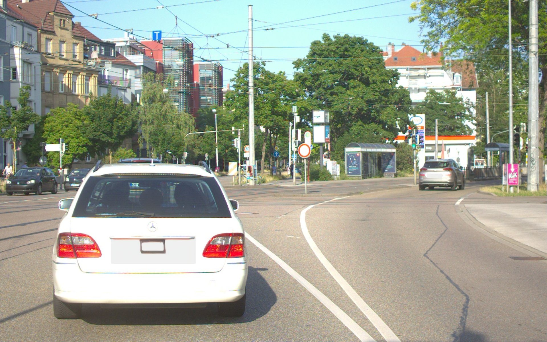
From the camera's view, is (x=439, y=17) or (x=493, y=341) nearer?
(x=493, y=341)

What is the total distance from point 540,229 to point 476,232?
131cm

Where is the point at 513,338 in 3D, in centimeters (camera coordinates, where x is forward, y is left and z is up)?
(858, -212, -149)

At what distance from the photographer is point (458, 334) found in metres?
8.73

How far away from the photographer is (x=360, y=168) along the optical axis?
3091 inches

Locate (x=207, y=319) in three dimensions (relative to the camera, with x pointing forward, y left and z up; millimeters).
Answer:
(8083, 532, -1247)

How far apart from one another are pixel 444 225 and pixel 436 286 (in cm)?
1091

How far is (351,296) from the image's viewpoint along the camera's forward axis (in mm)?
11094

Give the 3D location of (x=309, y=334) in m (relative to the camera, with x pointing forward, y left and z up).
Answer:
(8.77, -0.34, -1.49)

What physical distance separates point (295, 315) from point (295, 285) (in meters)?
2.14

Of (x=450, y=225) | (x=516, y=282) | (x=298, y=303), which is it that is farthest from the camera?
(x=450, y=225)

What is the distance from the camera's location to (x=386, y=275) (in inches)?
515

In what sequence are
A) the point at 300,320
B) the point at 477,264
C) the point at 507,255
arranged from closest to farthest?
the point at 300,320 < the point at 477,264 < the point at 507,255

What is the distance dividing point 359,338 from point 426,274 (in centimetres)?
514

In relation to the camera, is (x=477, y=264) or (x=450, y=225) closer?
(x=477, y=264)

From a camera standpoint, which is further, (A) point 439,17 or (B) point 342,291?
(A) point 439,17

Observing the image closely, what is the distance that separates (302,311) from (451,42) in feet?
128

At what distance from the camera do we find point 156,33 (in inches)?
1228

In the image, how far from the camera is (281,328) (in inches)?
356

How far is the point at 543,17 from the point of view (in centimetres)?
4298

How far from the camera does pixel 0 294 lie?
36.1 ft

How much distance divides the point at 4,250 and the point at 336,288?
22.2 ft

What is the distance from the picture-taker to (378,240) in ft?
61.1
